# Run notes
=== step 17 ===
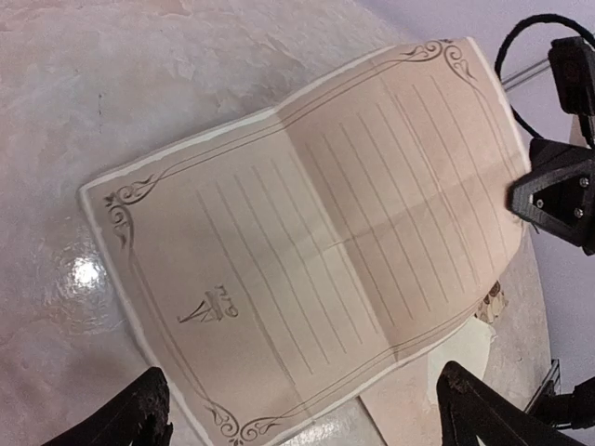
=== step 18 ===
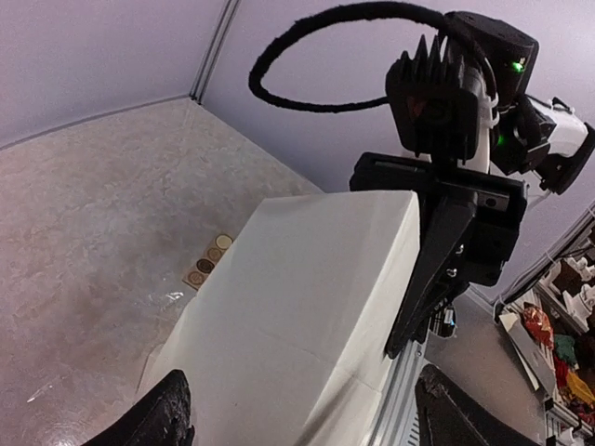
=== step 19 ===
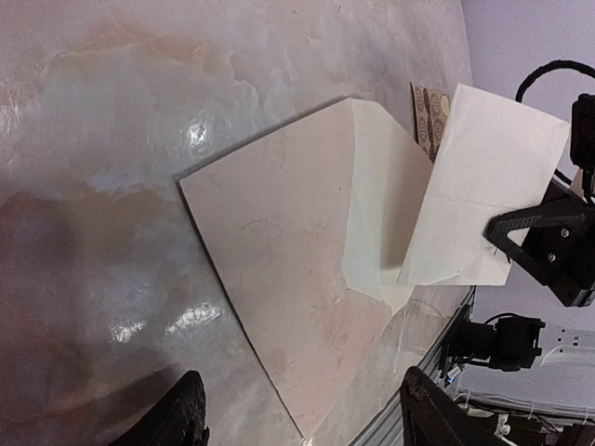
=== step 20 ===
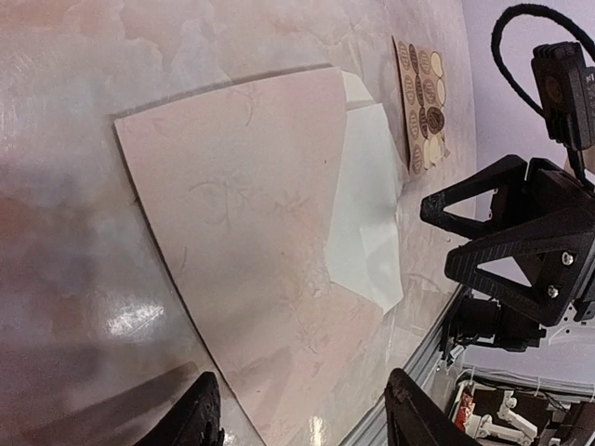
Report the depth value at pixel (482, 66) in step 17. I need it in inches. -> Close to 6.6in.
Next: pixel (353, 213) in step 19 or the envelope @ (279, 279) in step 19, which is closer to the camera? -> That would be the envelope @ (279, 279) in step 19.
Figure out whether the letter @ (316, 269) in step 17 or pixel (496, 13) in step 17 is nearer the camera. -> The letter @ (316, 269) in step 17 is closer to the camera.
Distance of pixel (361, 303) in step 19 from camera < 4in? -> No.
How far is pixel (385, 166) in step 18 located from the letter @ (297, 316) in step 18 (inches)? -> ~4.0in
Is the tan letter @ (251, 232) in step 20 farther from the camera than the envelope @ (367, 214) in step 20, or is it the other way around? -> Probably the envelope.
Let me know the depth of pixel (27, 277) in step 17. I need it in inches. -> Roughly 5.0in from the viewpoint.
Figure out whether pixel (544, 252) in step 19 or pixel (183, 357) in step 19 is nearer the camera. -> Pixel (183, 357) in step 19, by the look of it.
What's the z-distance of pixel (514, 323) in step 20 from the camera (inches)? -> It's roughly 15.8in from the lens.
